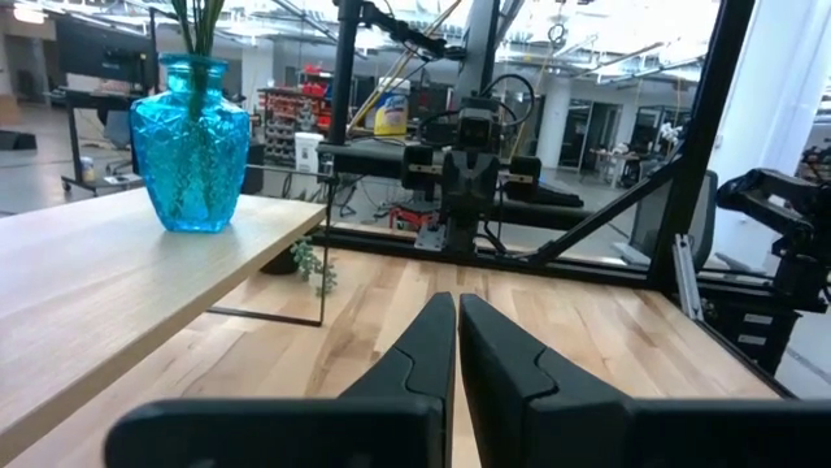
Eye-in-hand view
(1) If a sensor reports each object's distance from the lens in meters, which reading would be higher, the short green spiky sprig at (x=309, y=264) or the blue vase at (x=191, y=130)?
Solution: the short green spiky sprig
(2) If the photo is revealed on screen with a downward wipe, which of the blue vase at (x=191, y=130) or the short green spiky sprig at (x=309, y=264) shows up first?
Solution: the blue vase
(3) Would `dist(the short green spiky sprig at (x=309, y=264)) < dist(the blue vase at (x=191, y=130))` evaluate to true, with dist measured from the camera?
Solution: no
